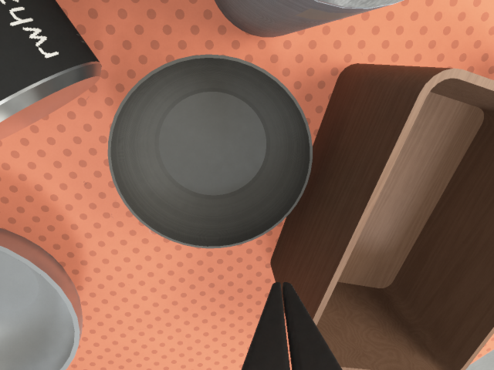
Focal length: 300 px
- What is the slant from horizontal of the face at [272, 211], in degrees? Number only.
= 74
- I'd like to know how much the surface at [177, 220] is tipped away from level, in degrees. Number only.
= 64
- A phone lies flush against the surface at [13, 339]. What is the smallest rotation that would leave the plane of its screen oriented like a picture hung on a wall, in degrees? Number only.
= 52
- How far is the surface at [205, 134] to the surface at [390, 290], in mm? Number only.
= 199
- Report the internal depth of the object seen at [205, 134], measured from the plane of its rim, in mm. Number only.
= 32
